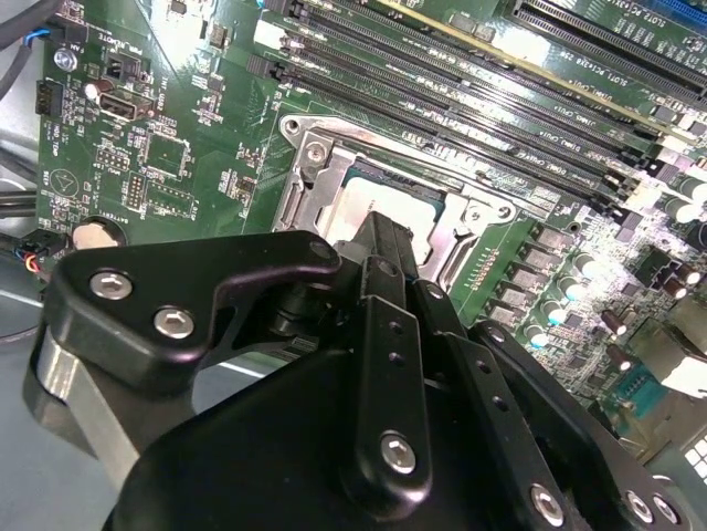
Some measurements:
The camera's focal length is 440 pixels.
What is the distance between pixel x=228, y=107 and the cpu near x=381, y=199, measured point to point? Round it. They're about 7cm apart.
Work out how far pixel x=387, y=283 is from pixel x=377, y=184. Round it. Somewhere around 7cm.
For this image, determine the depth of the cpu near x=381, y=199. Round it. Its depth is about 18cm.
